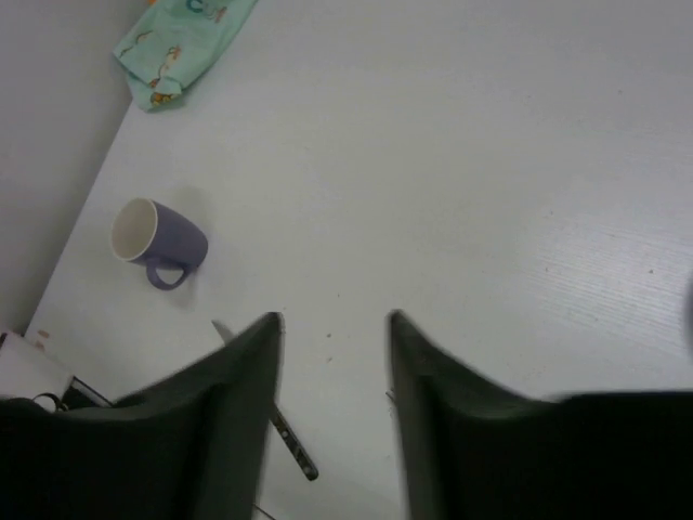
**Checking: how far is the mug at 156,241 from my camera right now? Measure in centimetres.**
Roughly 50.4 centimeters

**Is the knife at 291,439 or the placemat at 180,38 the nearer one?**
The knife

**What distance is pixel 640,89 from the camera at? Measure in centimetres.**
Roughly 42.3 centimeters

